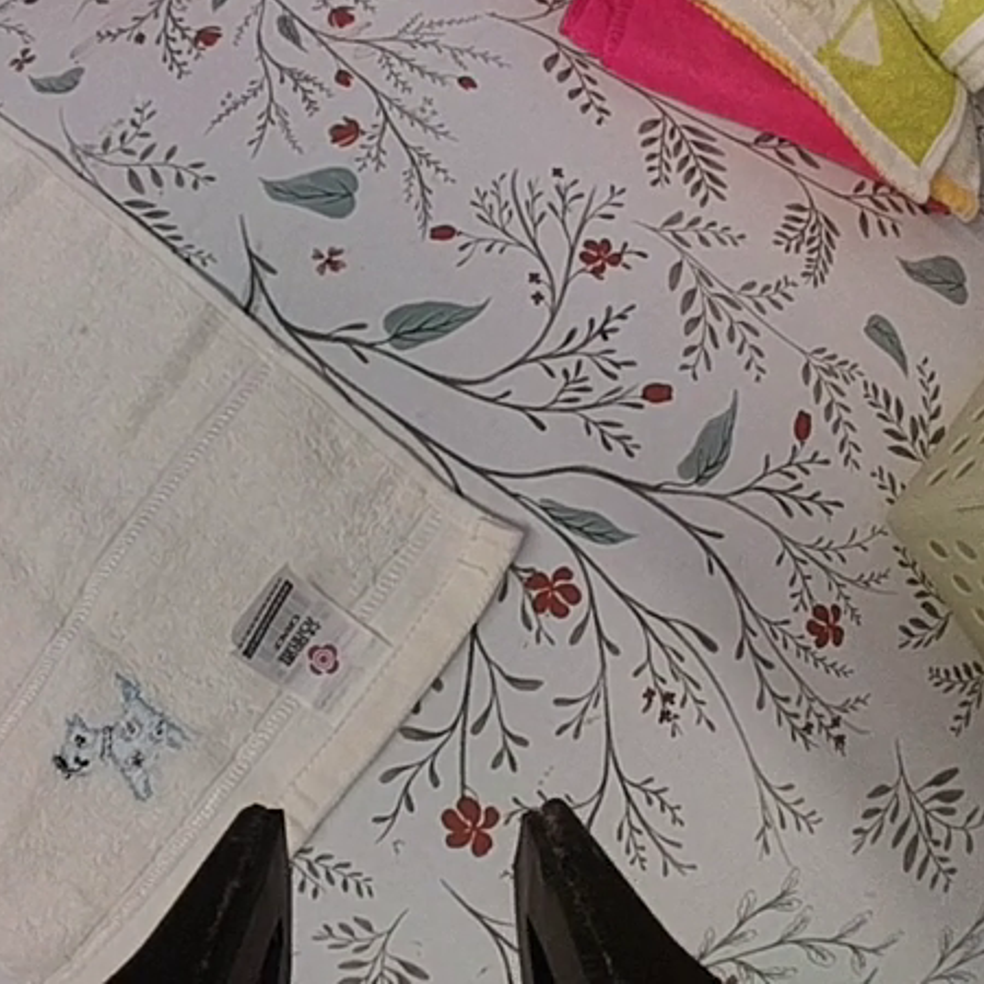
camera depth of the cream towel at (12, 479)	234 mm.
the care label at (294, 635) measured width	38 mm.
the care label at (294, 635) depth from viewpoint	217 mm.
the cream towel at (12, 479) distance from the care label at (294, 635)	112 mm.
